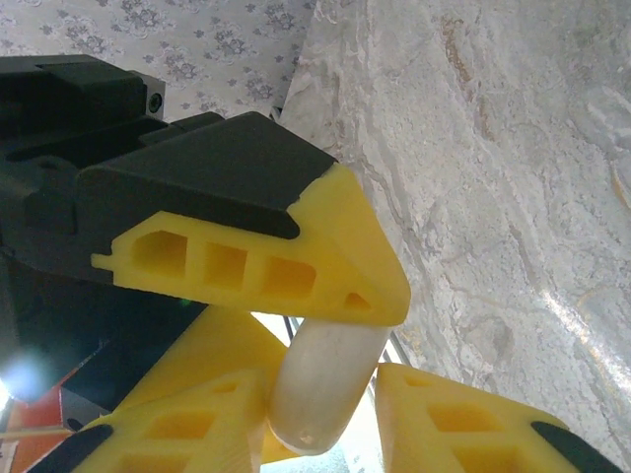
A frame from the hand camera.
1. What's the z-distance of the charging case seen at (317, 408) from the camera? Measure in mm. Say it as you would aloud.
Eighty-seven millimetres.
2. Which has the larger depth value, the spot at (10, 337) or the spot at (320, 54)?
The spot at (320, 54).
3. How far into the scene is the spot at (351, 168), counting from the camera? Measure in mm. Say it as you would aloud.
Four hundred eleven millimetres.
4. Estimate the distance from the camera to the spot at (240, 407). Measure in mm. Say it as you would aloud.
Seventy millimetres.
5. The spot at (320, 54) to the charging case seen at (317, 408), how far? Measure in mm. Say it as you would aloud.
Five hundred fourteen millimetres.
